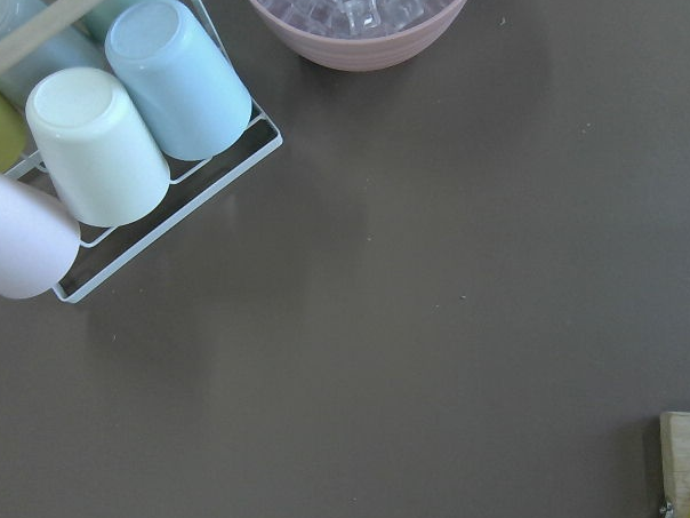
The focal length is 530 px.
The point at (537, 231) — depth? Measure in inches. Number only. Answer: 17.1
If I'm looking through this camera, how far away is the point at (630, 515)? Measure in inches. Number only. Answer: 15.0
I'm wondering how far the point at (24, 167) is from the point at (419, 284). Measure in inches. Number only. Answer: 13.9
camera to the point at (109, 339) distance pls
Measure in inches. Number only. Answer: 17.2
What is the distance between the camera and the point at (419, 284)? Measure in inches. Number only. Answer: 16.9
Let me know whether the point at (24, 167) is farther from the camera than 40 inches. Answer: no
